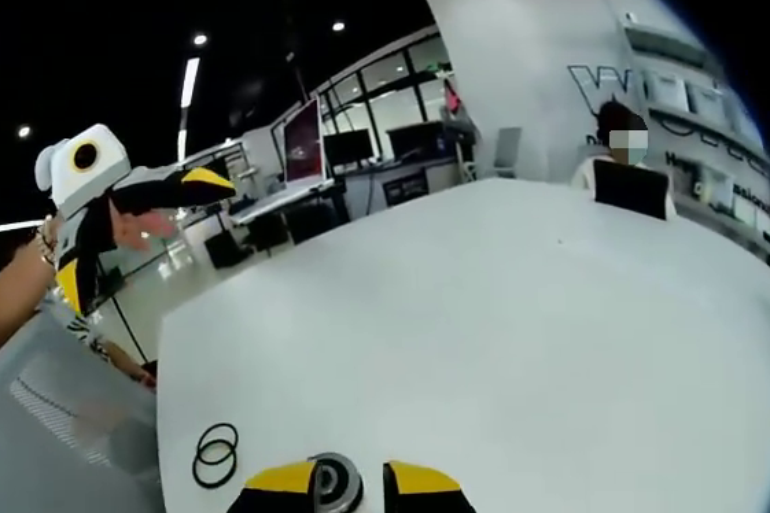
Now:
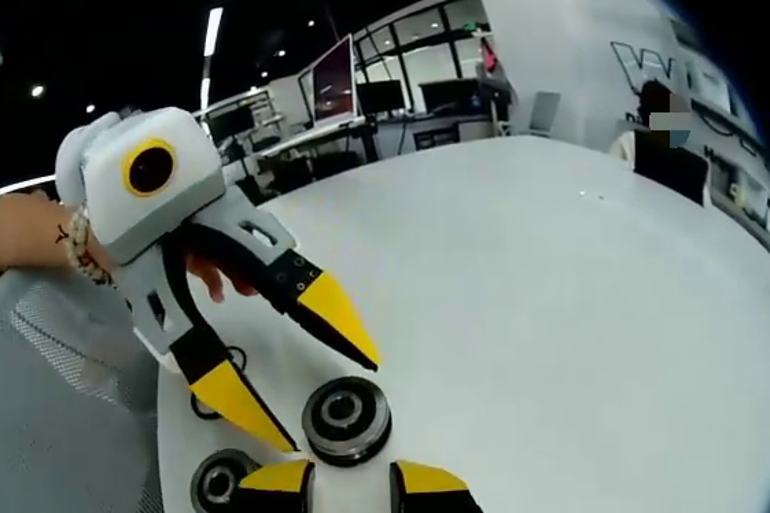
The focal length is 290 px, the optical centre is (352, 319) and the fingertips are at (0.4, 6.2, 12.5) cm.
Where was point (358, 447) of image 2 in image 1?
[337, 508]
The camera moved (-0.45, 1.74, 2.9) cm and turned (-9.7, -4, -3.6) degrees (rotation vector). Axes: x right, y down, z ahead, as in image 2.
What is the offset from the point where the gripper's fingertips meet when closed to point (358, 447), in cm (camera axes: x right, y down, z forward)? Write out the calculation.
Match in image 1: (337, 508)
Lens distortion: large, but it mostly cancels out here
Without the rotation = (337, 508) rotated by (9.7, 4, 3.6) degrees = (348, 444)
Parallax in x = 348 - 358 = -10 px
Pixels from centre = 348 - 352 = -4 px
Depth = (focal length * move right - pixels from centre * move ahead) / parallax = (290 * (-0.45) - (-4) * 2.9) / (-10) = (-130.5 - (-11.6)) / (-10) = -118.9 / (-10) = 11.9 cm
Right of the camera ≈ 0.2 cm
Down from the camera ≈ 5.6 cm
Offset = (right, down, depth) - fingertips = (0.2, 5.6, 11.9) - (0.4, 6.2, 12.5) = (-0.2, -0.6, -0.6) cm
Between the fingers? yes
